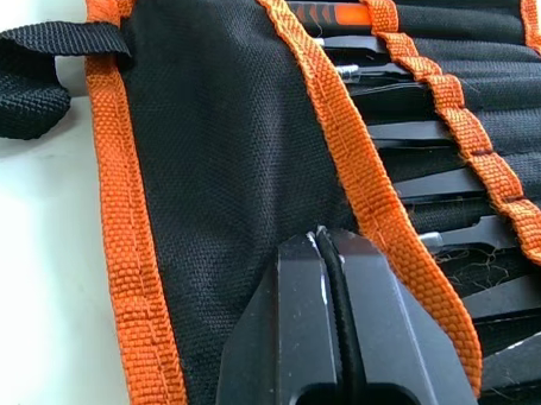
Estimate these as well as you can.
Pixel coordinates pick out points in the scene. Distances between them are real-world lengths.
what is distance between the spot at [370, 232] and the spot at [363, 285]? Around 3.3cm
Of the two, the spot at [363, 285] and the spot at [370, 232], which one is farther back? The spot at [370, 232]
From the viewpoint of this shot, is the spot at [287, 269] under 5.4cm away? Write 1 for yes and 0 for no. 0
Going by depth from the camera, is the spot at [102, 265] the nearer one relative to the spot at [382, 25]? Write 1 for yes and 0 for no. 1
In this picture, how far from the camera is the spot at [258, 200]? Around 10.2cm
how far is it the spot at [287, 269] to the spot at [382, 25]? Around 10.5cm
